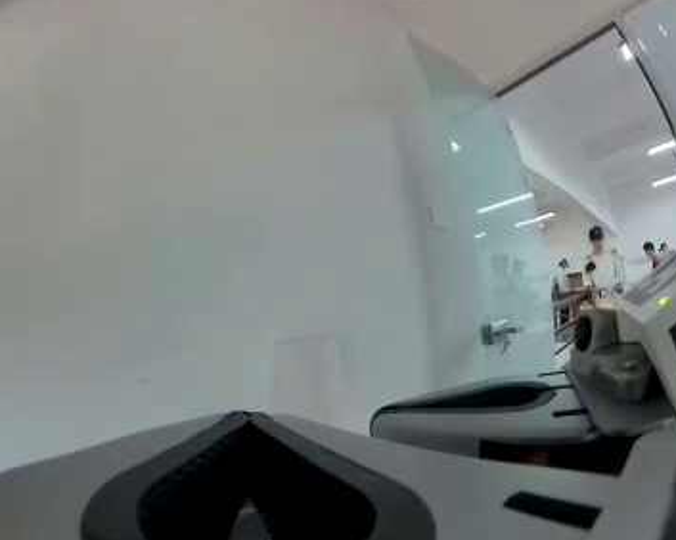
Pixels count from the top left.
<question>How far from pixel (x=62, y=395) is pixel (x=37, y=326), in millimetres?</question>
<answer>Estimated: 154mm.</answer>
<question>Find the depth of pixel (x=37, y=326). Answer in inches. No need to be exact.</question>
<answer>14in from the camera.</answer>
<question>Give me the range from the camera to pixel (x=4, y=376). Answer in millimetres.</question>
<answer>Roughly 303mm.</answer>
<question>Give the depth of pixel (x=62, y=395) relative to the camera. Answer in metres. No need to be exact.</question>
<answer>It's 0.37m away.</answer>
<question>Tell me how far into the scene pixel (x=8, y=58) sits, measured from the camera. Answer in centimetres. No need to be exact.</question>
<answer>33cm or so.</answer>
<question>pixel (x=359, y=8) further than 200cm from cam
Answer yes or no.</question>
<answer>No.</answer>
